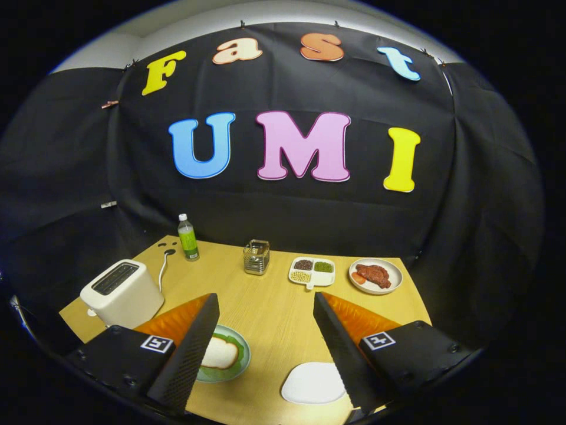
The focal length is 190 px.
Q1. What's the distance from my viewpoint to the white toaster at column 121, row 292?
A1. 27.8 cm

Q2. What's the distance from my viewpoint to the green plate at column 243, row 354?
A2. 29.6 cm

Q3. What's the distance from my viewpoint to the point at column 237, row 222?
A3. 81.6 cm

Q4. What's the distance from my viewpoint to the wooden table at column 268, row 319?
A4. 43.3 cm

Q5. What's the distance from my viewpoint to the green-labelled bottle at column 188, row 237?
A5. 66.3 cm

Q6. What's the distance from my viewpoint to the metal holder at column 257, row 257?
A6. 61.9 cm

